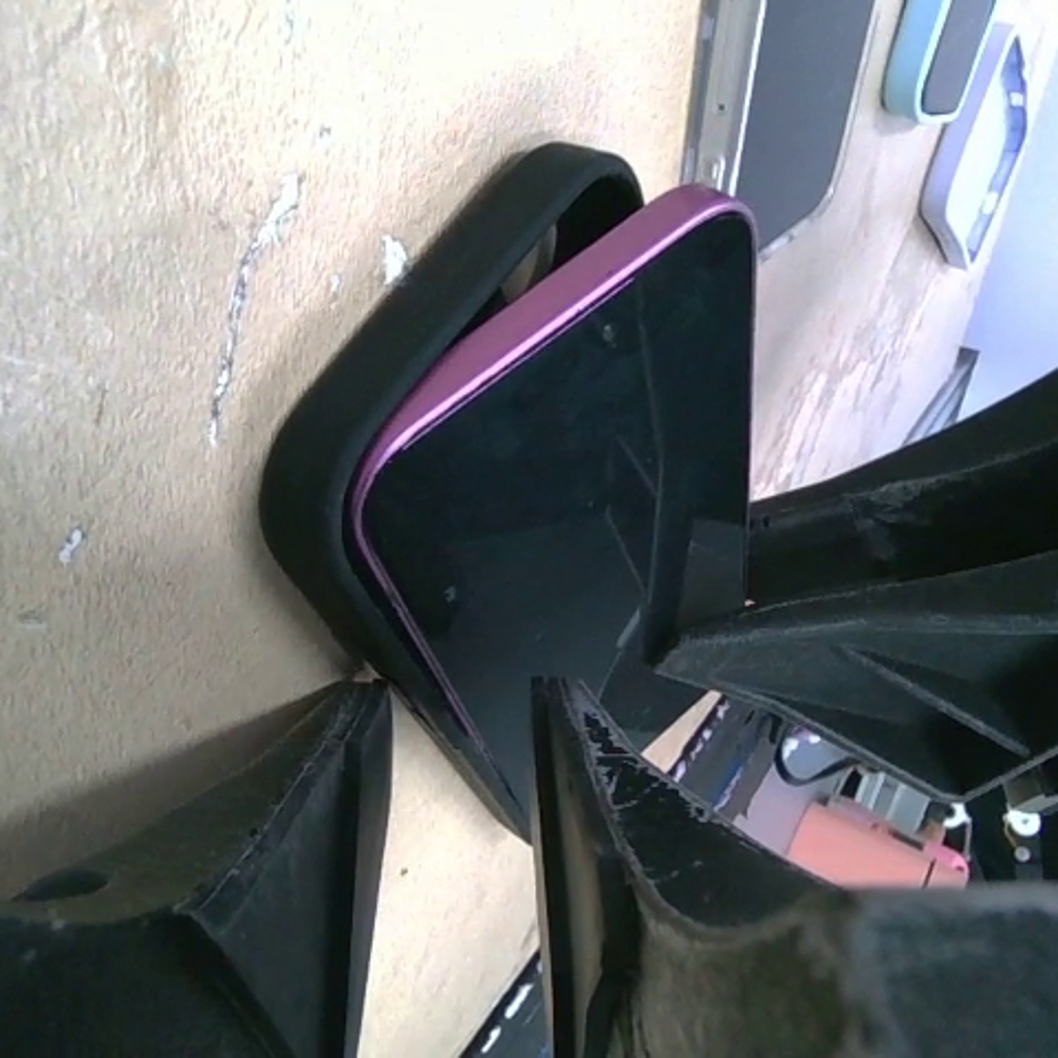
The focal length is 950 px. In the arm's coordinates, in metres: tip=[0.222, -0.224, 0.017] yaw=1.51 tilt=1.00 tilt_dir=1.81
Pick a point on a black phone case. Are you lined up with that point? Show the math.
Black phone case: at (565, 188)
Going straight down, the gripper lands at: (458, 696)
Error right in the picture ≈ 0.028 m
Error up in the picture ≈ 0.072 m
Picture right, in the arm's axes = (cos(yaw), sin(yaw)) = (cos(1.51), sin(1.51)) = (0.061, 0.998)
Picture up, in the arm's axes = (-sin(yaw), cos(yaw)) = (-0.998, 0.061)
Move = error right × picture right + error up × picture up = 0.028 × (0.061, 0.998) + 0.072 × (-0.998, 0.061) = (-0.070, 0.032) m
New position = tip + move = (0.222, -0.224) + (-0.070, 0.032) = (0.152, -0.192) m
Length of the move = √((-0.070)² + 0.032²) = 0.077 m
Lined up (within 0.02 m)? 0.077 ≥ 0.02, so no
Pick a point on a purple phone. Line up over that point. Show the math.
Purple phone: at (547, 486)
Going straight down, the gripper lands at: (458, 696)
Error right in the picture ≈ 0.016 m
Error up in the picture ≈ 0.032 m
Picture right, in the arm's axes = (cos(yaw), sin(yaw)) = (cos(1.51), sin(1.51)) = (0.061, 0.998)
Picture up, in the arm's axes = (-sin(yaw), cos(yaw)) = (-0.998, 0.061)
Move = error right × picture right + error up × picture up = 0.016 × (0.061, 0.998) + 0.032 × (-0.998, 0.061) = (-0.031, 0.018) m
New position = tip + move = (0.222, -0.224) + (-0.031, 0.018) = (0.191, -0.206) m
Length of the move = √((-0.031)² + 0.018²) = 0.036 m
Already lined up (within 0.02 m)? 0.036 ≥ 0.02, so no
